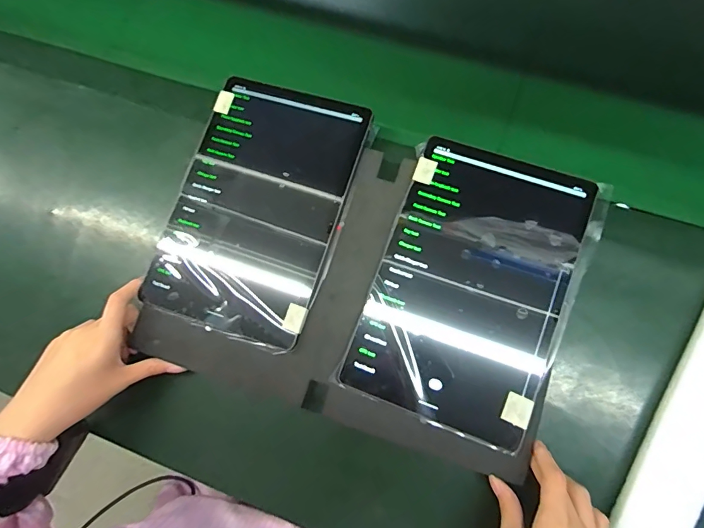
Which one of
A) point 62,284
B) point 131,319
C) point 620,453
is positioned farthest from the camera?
point 62,284

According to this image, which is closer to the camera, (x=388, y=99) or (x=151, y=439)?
(x=151, y=439)

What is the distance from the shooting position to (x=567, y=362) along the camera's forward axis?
382 mm

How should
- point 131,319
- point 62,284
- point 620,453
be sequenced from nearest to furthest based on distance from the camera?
1. point 620,453
2. point 131,319
3. point 62,284

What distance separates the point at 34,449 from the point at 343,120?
38.5 cm

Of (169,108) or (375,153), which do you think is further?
(169,108)

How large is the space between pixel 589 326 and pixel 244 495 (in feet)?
1.218

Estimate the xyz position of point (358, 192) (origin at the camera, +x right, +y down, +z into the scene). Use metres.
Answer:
(0.008, -0.073, 0.429)

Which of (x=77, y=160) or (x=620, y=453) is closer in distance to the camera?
(x=620, y=453)

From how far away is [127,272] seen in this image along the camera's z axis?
0.463m

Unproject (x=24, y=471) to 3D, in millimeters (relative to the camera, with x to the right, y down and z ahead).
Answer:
(-246, 157, 334)

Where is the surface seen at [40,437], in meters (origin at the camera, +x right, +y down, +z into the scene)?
(-0.245, 0.137, 0.349)

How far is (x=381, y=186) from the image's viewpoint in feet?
1.388

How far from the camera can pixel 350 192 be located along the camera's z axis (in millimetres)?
429

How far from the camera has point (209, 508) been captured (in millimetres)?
391

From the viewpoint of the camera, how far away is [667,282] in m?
0.386

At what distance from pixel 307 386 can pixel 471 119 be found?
1.128ft

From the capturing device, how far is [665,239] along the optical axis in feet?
1.288

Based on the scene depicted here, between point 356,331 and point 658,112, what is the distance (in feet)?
1.297

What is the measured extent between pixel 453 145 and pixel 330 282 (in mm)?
182

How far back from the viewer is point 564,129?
449 mm

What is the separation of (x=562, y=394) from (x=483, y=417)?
0.283ft

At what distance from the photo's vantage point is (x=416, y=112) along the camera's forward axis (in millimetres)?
494
